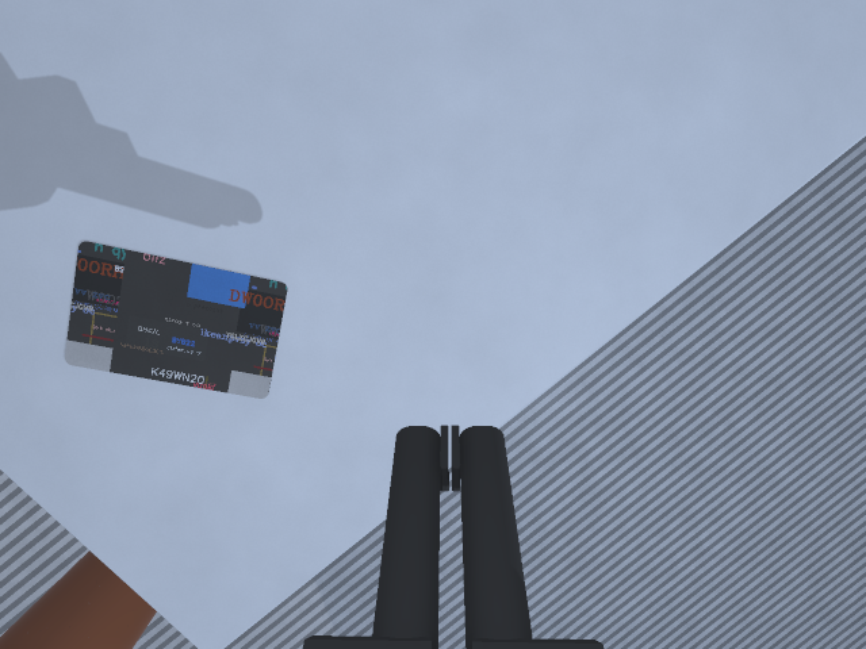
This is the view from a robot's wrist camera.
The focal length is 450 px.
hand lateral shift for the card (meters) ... left by 0.12
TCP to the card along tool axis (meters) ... 0.07
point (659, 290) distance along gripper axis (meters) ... 0.10
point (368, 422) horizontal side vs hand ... left
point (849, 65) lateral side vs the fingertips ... right
